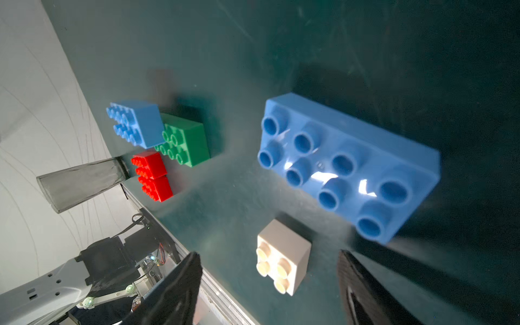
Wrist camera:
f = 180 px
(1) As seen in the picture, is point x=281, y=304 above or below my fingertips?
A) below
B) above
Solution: A
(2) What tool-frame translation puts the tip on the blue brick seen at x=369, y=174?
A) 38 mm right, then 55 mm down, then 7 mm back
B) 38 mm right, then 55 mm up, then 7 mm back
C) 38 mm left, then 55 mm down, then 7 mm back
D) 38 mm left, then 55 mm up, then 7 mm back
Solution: B
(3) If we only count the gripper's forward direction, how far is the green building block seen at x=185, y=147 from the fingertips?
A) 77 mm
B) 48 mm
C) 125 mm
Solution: A
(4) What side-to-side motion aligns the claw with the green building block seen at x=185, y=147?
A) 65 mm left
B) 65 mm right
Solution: A
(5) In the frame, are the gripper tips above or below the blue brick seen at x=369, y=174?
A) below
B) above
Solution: A
